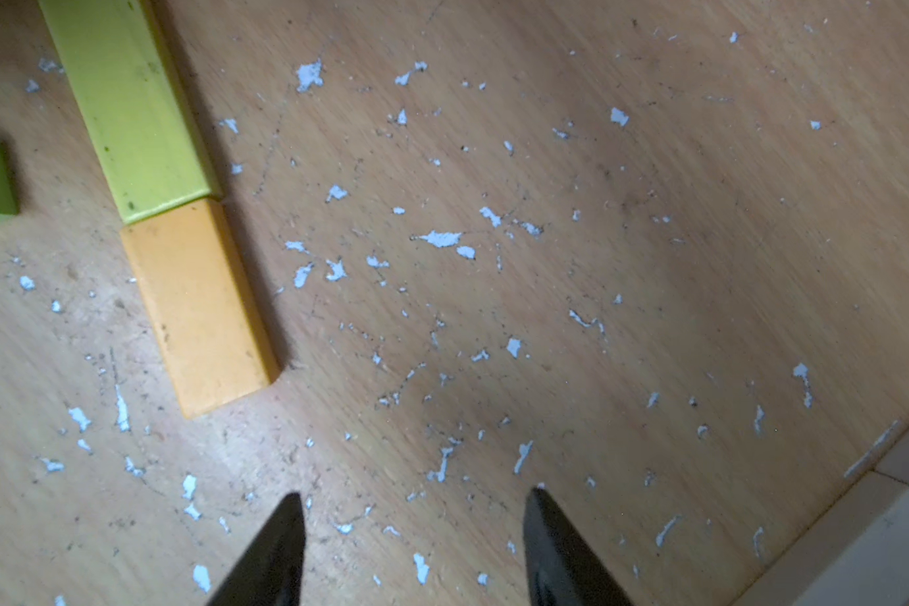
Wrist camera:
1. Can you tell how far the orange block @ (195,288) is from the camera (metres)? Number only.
0.139
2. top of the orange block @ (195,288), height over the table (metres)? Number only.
0.016
